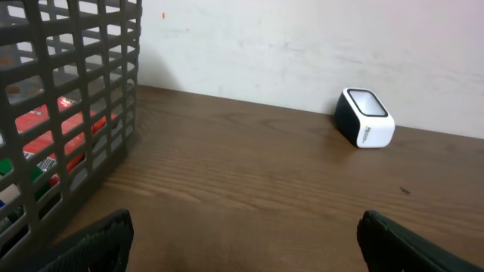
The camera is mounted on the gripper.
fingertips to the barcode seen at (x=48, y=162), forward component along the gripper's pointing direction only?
10.4 cm.
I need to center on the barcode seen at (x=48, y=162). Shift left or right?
Left.
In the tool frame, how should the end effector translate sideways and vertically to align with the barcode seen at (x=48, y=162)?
Left: 16.6 cm; down: 3.9 cm.
